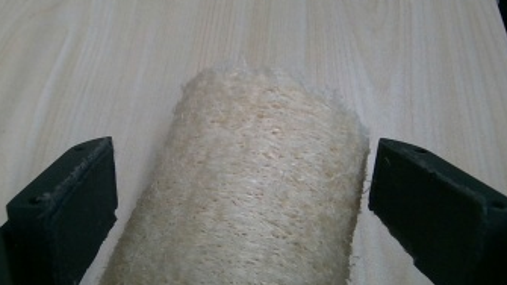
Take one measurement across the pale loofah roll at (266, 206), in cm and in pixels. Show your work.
Actual size ≈ 5.5 cm
Edge pixels: (149, 187), (355, 221)
Apparent size = √((355 - 149)² + (221 - 187)²) = 209 px
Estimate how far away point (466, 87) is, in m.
0.160
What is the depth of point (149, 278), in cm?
7.0
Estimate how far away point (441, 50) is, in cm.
16.8
